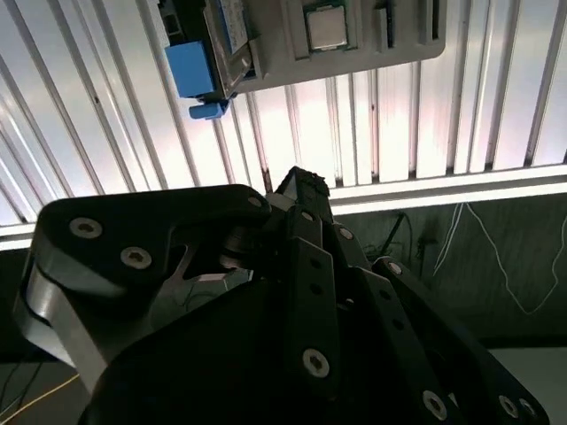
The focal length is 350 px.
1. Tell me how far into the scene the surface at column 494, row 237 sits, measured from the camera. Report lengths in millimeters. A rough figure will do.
1415 mm
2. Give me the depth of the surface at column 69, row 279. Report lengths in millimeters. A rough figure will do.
67 mm
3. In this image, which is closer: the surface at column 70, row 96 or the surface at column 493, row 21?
The surface at column 493, row 21
